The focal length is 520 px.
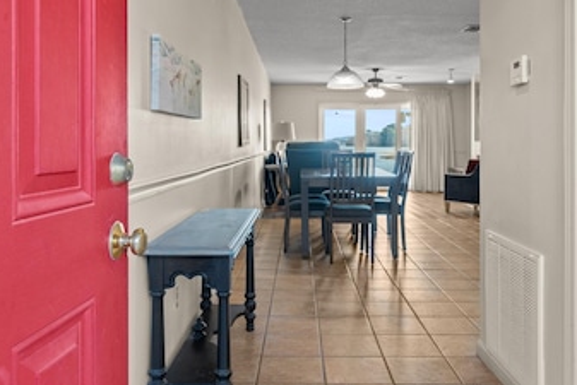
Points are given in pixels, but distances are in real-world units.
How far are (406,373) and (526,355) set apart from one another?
58 cm

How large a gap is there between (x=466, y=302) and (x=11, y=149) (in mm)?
3316

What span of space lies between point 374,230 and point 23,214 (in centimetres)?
428

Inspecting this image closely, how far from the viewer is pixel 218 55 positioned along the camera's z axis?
3612 mm

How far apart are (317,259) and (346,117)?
7.17m

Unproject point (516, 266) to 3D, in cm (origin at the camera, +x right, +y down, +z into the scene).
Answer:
(91, 29, 210)

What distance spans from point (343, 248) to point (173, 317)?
2.96 meters

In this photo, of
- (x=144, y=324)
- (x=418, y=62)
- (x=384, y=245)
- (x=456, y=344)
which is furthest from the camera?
(x=418, y=62)

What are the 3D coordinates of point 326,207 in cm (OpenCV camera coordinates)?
(36, 14, 501)

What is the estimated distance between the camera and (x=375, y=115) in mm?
11436

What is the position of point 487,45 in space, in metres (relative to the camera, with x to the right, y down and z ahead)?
(0.92, -0.69, 2.35)

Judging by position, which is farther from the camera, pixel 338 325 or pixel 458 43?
pixel 458 43

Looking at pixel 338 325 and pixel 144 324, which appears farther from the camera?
pixel 338 325

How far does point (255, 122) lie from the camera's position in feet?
22.5

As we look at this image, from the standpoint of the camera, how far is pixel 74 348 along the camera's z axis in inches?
33.7

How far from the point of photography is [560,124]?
5.67 ft

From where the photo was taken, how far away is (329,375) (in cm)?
244

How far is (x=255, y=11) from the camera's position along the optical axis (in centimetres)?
501

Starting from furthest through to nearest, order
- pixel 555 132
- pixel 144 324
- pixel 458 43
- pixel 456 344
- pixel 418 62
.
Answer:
pixel 418 62
pixel 458 43
pixel 456 344
pixel 144 324
pixel 555 132

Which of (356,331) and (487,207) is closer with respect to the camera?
(487,207)

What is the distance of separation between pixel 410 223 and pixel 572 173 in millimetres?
5339

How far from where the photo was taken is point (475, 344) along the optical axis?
9.10 ft

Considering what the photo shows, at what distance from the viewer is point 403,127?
1146cm
